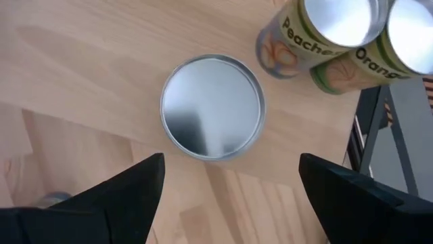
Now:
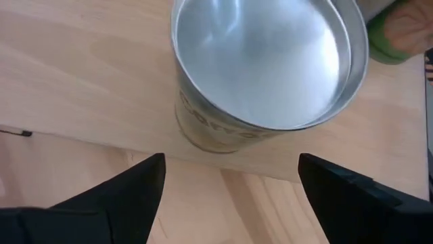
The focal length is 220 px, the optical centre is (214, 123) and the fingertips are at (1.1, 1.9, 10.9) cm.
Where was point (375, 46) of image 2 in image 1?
[321, 80]
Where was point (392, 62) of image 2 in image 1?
[331, 93]
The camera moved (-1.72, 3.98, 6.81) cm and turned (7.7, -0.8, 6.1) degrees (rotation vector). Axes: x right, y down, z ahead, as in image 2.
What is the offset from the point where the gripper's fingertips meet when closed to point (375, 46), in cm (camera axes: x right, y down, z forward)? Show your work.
In image 1: (321, 80)
Lens distortion: small
Without the rotation = (321, 80) rotated by (-7.7, 0.8, -6.1) degrees = (319, 99)
Disparity in x = 319 − 375 = -56 px
Pixels from centre = 319 − 214 = 105 px
Depth = (focal length × move right − pixels from centre × move ahead) ÷ disparity = (220 × (-1.72) − 105 × 6.81) ÷ (-56) = (-378.4 − 715.05) ÷ (-56) = -1093.45 ÷ (-56) = 19.5 cm
Right of the camera ≈ 14.5 cm
Down from the camera ≈ -6.9 cm
Offset = (right, down, depth) − fingertips = (14.5, -6.9, 19.5) − (1.1, 1.9, 10.9) = (13.4, -8.8, 8.6) cm
Would the fingertips close on that exact spot? no
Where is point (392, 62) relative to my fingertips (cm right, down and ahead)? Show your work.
In image 1: (331, 93)
Lens distortion: small
Without the rotation = (331, 93) rotated by (-7.7, 0.8, -6.1) degrees = (331, 110)
Disparity in x = 331 − 392 = -61 px
Pixels from centre = 331 − 214 = 117 px
Depth = (focal length × move right − pixels from centre × move ahead) ÷ disparity = (220 × (-1.72) − 117 × 6.81) ÷ (-61) = (-378.4 − 796.77) ÷ (-61) = -1175.17 ÷ (-61) = 19.3 cm
Right of the camera ≈ 15.8 cm
Down from the camera ≈ -5.4 cm
Offset = (right, down, depth) − fingertips = (15.8, -5.4, 19.3) − (1.1, 1.9, 10.9) = (14.7, -7.3, 8.4) cm
Would the fingertips close on that exact spot? no
